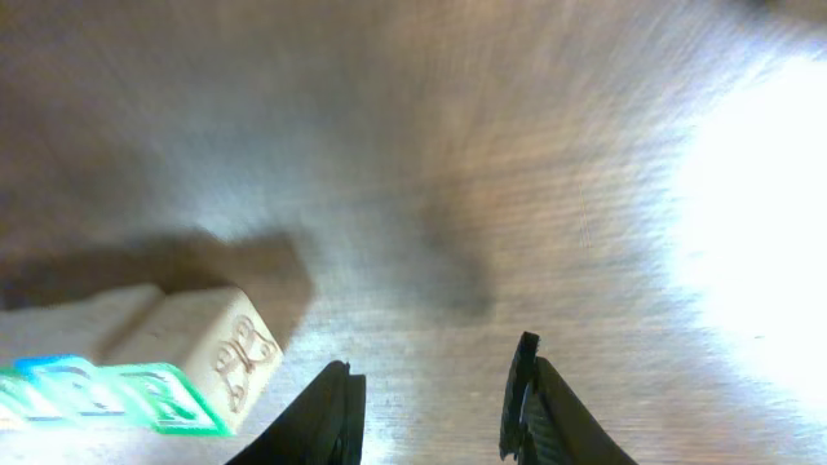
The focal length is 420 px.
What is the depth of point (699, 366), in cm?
10.1
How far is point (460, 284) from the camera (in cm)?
10.5
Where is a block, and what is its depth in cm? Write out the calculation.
Pixel: (204, 335)
Opposite edges: (152, 315), (269, 378)
Span in the image = sqrt((269 - 152)^2 + (378 - 315)^2) = 133 px
True span ≈ 3.8 cm
Distance from the camera = focal length * true span / span in the image = 420 * 3.8 / 133 = 12.0 cm
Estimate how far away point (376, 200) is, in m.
0.098
